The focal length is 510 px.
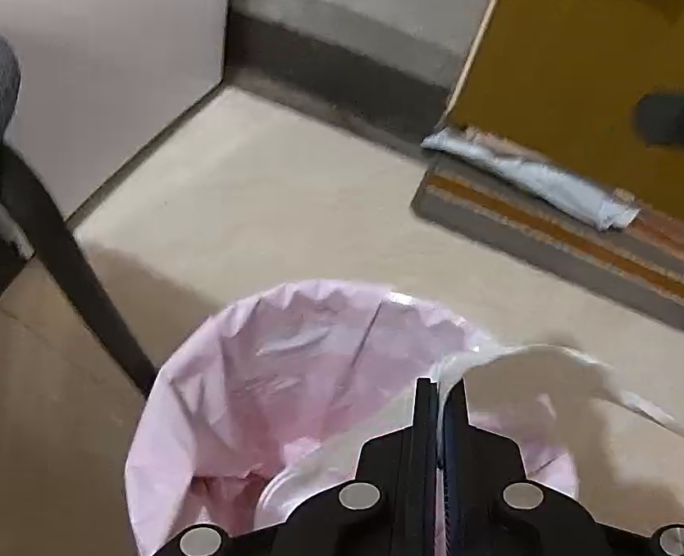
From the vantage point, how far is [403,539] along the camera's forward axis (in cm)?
7.1

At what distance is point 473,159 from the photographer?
85.8 centimetres

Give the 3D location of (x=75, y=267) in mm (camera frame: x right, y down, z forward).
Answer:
(-122, -4, 207)

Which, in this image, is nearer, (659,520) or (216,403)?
(216,403)

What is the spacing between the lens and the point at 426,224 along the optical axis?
799 mm

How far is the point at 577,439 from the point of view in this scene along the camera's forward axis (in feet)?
1.96

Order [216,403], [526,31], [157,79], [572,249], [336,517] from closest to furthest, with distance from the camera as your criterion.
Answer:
[336,517], [216,403], [526,31], [157,79], [572,249]

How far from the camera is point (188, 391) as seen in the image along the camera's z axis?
11.76 inches

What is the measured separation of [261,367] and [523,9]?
0.60 m

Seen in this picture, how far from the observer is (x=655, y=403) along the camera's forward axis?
2.110ft

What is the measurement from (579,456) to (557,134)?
1.657 ft

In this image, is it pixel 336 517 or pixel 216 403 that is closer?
pixel 336 517

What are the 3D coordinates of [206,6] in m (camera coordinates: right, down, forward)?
(-0.241, -0.439, 0.730)

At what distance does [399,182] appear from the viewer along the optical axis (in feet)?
2.80

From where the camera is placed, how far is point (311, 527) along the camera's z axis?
0.07 m

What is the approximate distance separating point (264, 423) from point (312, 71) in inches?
28.15

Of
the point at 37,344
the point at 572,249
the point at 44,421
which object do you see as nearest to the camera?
the point at 44,421

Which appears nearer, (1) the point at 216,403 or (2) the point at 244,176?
(1) the point at 216,403

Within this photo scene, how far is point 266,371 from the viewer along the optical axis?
381 mm

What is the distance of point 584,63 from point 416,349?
0.54 meters

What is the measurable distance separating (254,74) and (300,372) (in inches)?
29.39

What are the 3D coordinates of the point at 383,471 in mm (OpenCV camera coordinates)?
(7, 35, 88)

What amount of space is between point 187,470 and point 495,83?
698 mm
